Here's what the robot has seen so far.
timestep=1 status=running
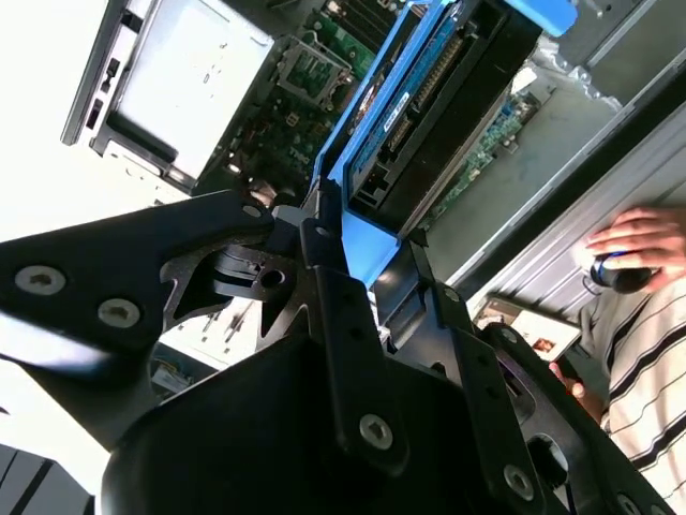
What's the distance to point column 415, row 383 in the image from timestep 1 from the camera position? Approx. 8.6 centimeters.
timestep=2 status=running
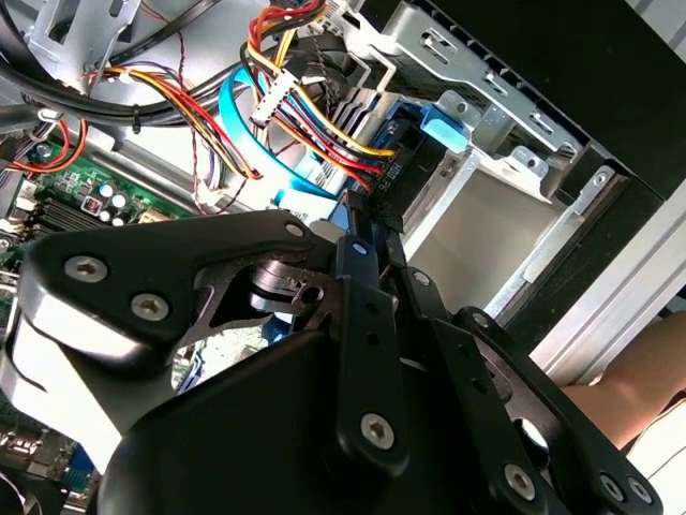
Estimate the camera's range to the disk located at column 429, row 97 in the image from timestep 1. Approx. 13.2 centimeters.
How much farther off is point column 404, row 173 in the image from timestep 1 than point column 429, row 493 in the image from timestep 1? Approx. 7.6 centimeters.
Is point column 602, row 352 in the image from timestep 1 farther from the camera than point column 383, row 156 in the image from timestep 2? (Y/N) Y.
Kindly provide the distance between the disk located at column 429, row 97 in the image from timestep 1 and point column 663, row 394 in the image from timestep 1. Approx. 77.4 centimeters.
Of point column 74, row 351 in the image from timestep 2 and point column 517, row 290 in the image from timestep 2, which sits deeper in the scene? Point column 517, row 290 in the image from timestep 2.
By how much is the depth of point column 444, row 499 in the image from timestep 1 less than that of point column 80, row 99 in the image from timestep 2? 13.9 centimeters.
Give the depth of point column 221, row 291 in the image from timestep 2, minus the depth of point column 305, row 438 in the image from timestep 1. 3.1 centimeters.
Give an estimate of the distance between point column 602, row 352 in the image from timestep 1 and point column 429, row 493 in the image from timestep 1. Approx. 88.1 centimeters.
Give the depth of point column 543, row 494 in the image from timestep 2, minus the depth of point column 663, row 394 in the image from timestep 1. -60.3 centimeters.
